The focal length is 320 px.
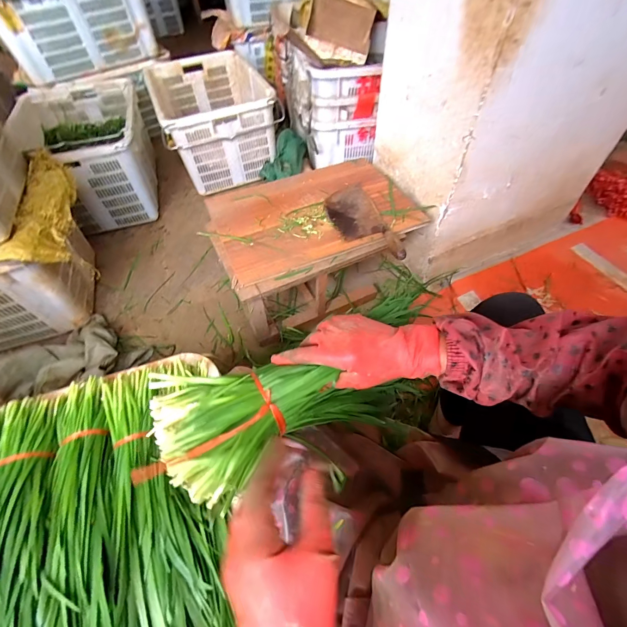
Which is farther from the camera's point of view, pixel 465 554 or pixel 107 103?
pixel 107 103

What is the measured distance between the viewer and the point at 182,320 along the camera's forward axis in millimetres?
1078

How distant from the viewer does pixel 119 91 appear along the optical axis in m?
1.422

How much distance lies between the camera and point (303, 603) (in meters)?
0.206

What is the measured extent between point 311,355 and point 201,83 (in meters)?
1.763

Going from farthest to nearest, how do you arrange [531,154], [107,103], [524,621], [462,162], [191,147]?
[107,103]
[191,147]
[531,154]
[462,162]
[524,621]

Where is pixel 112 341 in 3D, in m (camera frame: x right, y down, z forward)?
(-0.601, 0.084, 0.971)

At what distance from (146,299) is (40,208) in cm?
38.6

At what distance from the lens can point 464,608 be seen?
0.180 metres

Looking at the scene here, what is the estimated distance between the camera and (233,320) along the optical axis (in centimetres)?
106.8

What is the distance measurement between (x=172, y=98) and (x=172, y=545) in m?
1.855

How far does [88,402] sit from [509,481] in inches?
22.11

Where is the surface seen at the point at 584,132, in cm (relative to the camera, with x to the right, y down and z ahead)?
(75.6, -50.4, 90.4)

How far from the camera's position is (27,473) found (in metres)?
0.446

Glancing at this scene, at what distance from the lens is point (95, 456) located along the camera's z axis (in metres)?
0.468

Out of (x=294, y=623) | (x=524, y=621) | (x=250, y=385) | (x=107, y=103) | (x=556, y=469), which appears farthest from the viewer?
(x=107, y=103)

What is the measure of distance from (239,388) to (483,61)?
0.763 meters

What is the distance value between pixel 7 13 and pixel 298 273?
5.070 ft

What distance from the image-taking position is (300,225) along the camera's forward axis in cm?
88.3

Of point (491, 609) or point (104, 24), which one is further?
point (104, 24)

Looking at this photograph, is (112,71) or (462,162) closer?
(462,162)

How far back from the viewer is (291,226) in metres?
0.878

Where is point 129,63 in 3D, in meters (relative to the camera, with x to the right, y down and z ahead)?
(-0.845, -1.149, 1.491)
